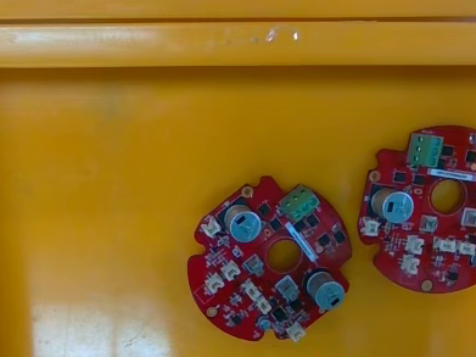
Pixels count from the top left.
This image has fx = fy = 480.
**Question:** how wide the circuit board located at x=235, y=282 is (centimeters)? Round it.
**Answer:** Looks like 9 centimeters.

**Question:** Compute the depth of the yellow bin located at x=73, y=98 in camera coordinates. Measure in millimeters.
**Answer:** Its depth is about 239 millimeters.

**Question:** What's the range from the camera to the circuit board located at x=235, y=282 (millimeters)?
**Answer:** Close to 258 millimeters.

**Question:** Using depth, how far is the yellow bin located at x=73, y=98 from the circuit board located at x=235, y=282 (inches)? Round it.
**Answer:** Around 5 inches.

